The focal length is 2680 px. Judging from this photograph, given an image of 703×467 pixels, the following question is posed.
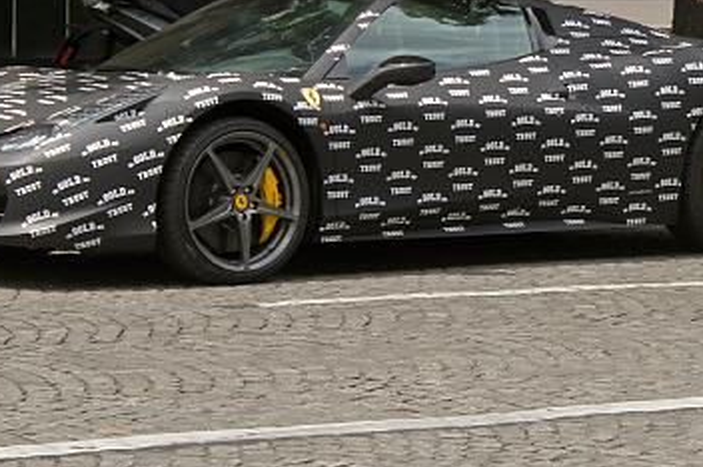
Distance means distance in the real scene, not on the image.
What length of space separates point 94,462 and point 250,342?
213cm

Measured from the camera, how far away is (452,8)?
37.8 ft

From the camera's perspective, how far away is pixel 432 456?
7218 mm

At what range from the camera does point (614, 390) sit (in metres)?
8.30

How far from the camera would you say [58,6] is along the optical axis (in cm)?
1625

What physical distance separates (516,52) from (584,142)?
0.48 m

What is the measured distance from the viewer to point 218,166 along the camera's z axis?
1054 centimetres

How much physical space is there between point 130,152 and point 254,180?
0.60 metres

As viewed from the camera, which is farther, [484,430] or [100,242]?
[100,242]

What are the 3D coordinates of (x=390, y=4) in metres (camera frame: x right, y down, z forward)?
(0.17, -0.97, 11.34)

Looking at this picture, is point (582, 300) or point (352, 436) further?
point (582, 300)

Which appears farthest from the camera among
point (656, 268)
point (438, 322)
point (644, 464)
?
point (656, 268)

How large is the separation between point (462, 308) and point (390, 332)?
0.69 metres

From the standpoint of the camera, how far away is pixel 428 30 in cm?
1131

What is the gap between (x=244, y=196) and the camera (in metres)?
10.6

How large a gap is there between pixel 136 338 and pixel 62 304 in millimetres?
899

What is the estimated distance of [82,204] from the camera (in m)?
10.3

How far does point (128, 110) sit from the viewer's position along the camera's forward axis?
1037 centimetres

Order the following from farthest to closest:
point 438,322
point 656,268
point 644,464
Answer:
point 656,268 → point 438,322 → point 644,464

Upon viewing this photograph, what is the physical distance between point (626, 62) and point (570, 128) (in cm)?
46

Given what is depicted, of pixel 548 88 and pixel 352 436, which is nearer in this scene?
pixel 352 436

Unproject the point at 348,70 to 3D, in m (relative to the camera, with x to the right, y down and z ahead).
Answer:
(-0.01, -0.67, 10.99)

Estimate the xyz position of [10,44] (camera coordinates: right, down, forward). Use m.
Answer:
(-2.04, -1.13, 16.07)
